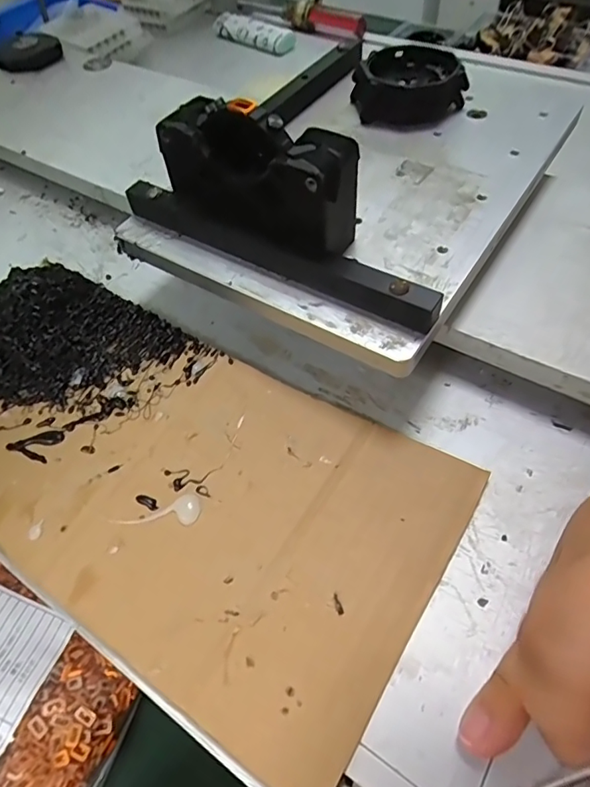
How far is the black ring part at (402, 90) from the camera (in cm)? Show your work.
Opposite edges: (354, 85), (469, 85)
True size ~ 6.0 cm
Size in pixels = 469 - 354 = 115 px
Focal length ~ 500 px
Distance = focal length * true size / size in pixels = 500 * 6.0 / 115 = 26.1 cm
